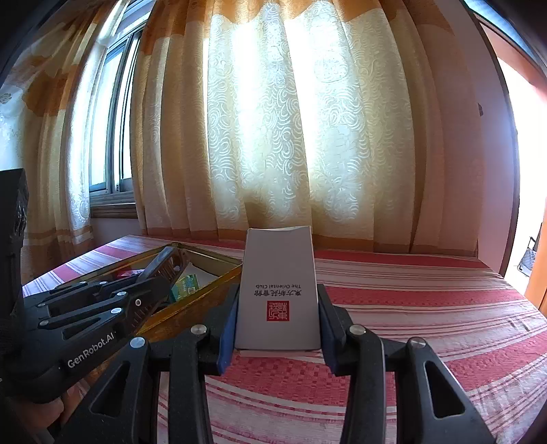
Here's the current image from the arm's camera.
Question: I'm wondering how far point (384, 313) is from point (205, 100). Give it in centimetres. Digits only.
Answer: 61.3

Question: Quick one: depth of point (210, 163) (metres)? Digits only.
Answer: 0.485

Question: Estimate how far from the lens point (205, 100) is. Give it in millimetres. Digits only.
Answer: 452

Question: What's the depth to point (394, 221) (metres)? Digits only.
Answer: 0.453

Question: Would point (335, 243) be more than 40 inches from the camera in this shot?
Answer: Nope

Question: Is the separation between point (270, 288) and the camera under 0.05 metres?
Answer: Nope

